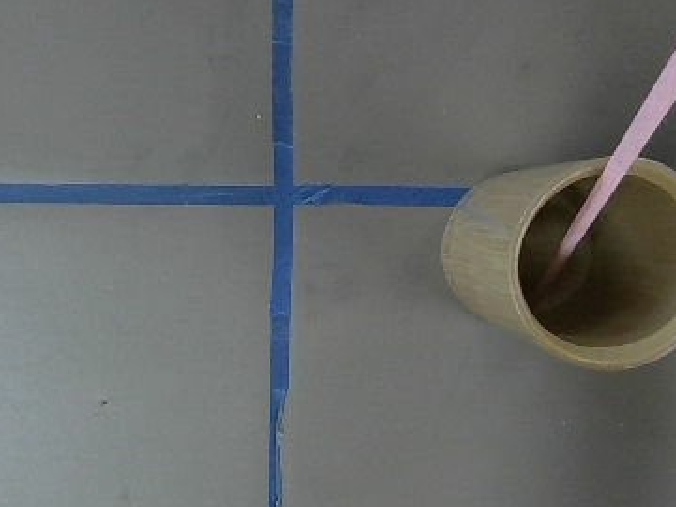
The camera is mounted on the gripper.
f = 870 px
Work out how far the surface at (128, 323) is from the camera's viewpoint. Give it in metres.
About 0.45m.
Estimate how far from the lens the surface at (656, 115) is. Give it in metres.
About 0.30m.
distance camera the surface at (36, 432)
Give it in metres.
About 0.45m.
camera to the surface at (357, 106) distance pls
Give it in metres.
About 0.46m.
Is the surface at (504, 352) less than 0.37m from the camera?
No.
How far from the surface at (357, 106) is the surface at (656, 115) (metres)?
About 0.19m.
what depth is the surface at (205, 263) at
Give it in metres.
About 0.45m.
